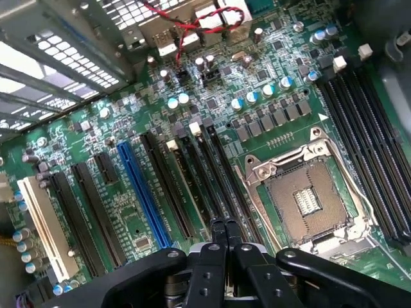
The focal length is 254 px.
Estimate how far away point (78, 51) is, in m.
0.14
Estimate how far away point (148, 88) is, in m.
0.20
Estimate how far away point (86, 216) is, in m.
0.21
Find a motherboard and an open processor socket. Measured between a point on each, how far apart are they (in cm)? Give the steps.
Motherboard: at (256, 96), depth ≈ 19.1 cm
Open processor socket: at (307, 192), depth ≈ 19.8 cm
Offset across the image ≈ 8.5 cm
Depth offset = 19.8 - 19.1 = 0.7 cm
Straight-line distance = √(offset across the image² + depth offset²) = √(8.5² + 0.7²) = 8.5 cm
